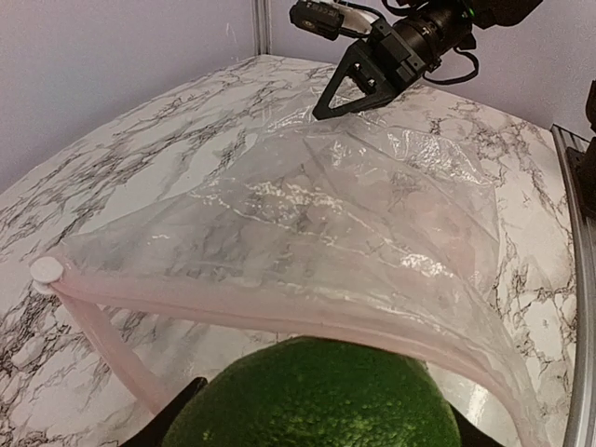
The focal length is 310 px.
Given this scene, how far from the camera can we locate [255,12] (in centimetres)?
66.8

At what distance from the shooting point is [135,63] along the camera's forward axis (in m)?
0.486

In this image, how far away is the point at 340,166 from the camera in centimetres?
34.1

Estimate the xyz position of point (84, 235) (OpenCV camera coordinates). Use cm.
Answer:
(-22.4, 0.6, 26.8)

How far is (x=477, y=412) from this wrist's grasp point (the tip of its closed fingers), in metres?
0.140

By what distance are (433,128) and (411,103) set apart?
0.090 m

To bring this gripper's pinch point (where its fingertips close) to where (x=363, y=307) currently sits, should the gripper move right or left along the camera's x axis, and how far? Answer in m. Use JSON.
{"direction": "right", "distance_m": 0.039}

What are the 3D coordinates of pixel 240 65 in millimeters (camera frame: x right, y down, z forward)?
(-146, -380, 652)

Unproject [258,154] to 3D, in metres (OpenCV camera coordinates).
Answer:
(-0.053, -0.088, 0.357)

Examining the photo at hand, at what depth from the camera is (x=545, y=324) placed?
193mm

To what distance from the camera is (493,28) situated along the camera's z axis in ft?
1.428

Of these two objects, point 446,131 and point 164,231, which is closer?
point 164,231

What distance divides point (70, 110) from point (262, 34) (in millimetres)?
519

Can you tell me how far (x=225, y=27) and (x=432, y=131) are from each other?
54.5 centimetres

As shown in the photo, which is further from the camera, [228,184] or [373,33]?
[228,184]

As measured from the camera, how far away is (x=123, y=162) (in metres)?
0.362

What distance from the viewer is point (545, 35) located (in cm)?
38.5

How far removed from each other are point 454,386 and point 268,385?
165 mm

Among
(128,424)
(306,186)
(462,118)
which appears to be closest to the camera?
(128,424)

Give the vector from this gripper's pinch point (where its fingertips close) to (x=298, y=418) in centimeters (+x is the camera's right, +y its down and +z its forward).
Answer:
(-0.2, -1.7, -4.0)

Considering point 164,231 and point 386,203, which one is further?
point 386,203

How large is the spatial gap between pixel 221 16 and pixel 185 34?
11.2 centimetres

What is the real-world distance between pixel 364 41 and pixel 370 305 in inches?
9.46

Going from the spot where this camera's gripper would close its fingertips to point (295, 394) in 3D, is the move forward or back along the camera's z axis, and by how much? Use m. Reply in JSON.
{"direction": "back", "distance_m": 0.035}

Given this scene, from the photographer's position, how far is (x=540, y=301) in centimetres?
20.9

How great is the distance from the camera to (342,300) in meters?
0.209

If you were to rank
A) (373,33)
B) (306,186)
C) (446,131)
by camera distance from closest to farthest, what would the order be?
(373,33), (306,186), (446,131)
